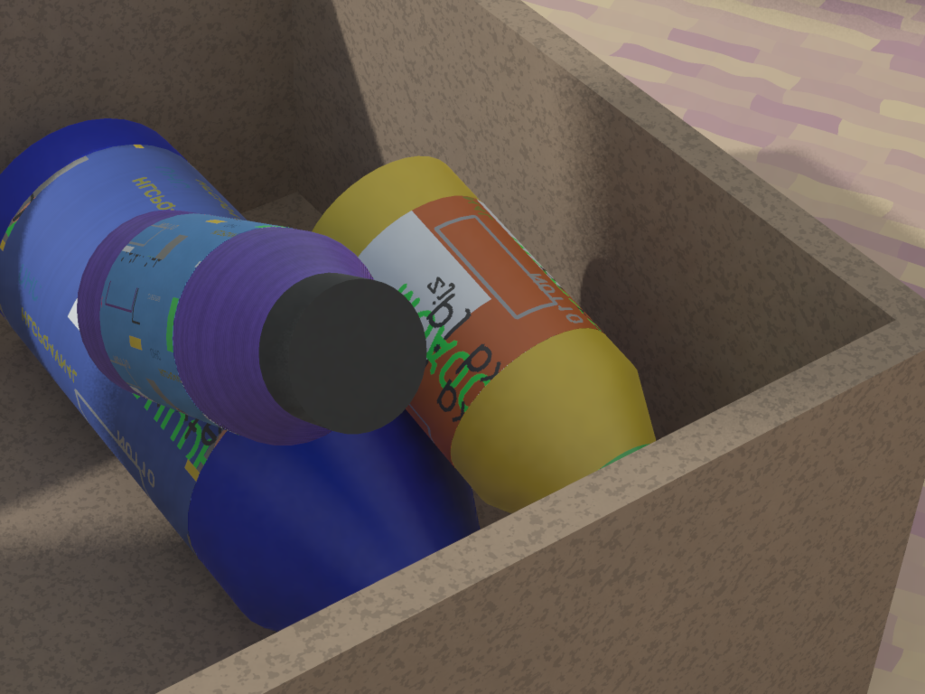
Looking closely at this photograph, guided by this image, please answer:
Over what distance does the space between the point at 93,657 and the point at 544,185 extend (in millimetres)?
164

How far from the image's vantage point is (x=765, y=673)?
433mm

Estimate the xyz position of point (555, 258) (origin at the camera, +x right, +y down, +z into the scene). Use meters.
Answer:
(0.024, -0.023, 0.501)

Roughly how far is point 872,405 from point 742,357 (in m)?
0.061

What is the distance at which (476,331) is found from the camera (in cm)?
42.1

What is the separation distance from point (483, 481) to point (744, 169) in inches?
3.65

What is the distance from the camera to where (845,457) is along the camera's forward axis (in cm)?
39.7

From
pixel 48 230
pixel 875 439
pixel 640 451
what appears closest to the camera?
pixel 640 451

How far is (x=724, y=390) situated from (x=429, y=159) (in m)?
0.089

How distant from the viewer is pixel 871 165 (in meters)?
0.644

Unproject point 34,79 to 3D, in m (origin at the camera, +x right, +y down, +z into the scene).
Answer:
(-0.119, -0.074, 0.533)

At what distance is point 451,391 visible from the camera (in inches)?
16.58

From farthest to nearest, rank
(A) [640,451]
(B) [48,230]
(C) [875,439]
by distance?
(B) [48,230] > (C) [875,439] > (A) [640,451]

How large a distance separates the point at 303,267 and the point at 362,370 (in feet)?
0.083

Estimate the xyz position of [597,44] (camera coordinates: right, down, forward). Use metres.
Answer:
(0.049, -0.109, 0.695)

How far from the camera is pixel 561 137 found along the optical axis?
18.79 inches

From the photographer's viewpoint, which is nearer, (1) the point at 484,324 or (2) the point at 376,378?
(2) the point at 376,378

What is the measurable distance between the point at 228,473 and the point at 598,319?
109 millimetres

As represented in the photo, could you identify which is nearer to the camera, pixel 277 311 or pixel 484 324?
pixel 277 311

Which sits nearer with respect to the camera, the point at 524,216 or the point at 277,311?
the point at 277,311

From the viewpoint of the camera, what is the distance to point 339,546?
17.05 inches

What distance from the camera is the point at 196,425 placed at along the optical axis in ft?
1.492

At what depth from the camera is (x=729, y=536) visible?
386mm
